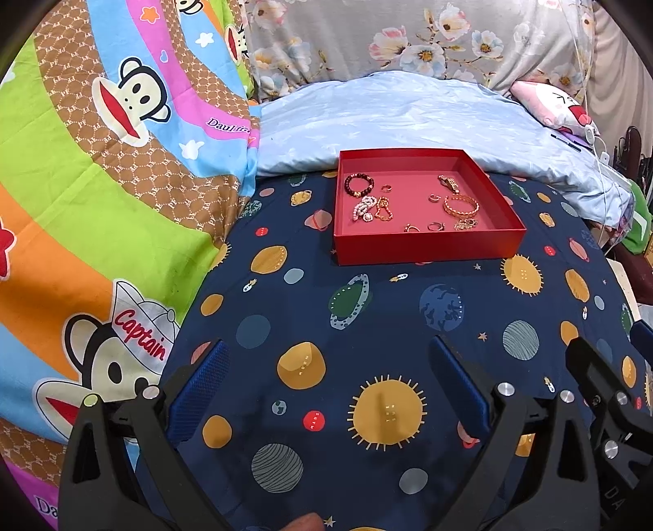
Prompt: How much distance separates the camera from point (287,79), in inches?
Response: approx. 37 inches

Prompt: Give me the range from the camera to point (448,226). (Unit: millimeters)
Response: approx. 323 millimeters

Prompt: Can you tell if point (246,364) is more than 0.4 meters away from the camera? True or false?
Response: false

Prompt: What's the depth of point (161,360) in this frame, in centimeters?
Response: approx. 25 centimeters

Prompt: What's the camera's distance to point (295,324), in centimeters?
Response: approx. 26 centimeters

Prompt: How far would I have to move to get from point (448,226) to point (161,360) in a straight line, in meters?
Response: approx. 0.42 meters

